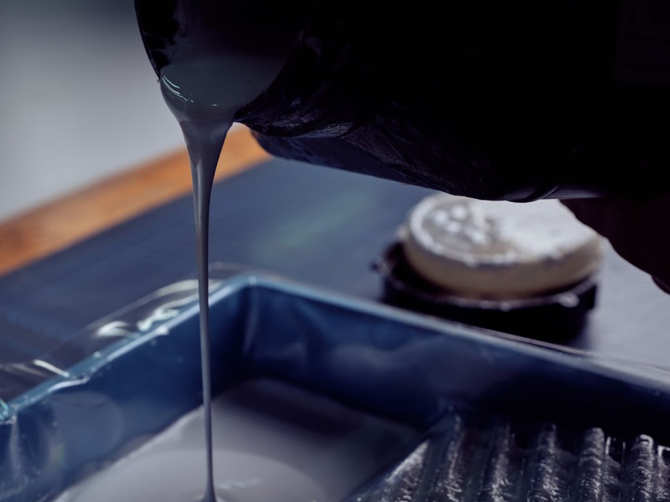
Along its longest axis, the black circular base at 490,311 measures 4 inches.
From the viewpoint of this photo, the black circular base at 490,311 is 31 inches away.
